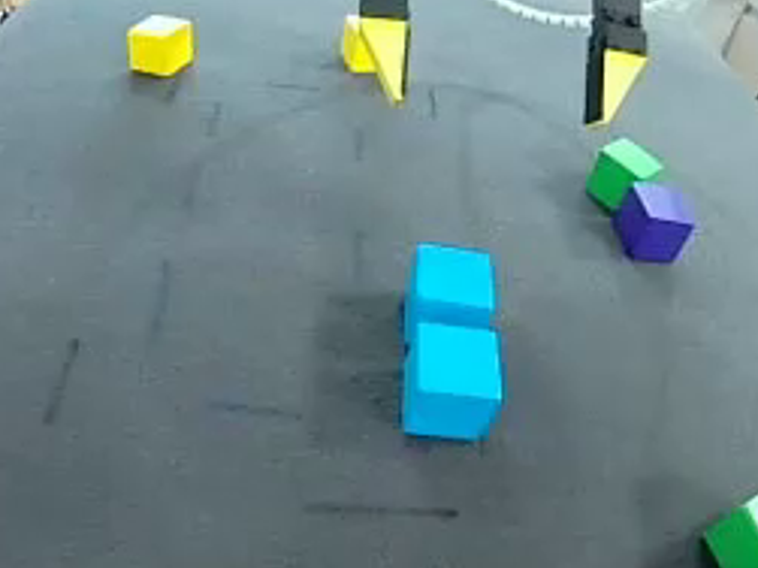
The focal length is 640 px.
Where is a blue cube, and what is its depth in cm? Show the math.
Pixel: (454, 376)
Opposite edges: (450, 439), (458, 328)
Apparent span = sqrt((458 - 450)**2 + (439 - 328)**2) = 111 px
Physical span ~ 4.1 cm
Distance = focal length * physical span / apparent span = 640 * 4.1 / 111 = 23.6 cm
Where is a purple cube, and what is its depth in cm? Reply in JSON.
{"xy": [656, 219], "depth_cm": 29.4}
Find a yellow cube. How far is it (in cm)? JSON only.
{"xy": [158, 43], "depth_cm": 34.3}
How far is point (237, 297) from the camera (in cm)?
26.4
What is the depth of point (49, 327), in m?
0.242
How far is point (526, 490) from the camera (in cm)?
23.2
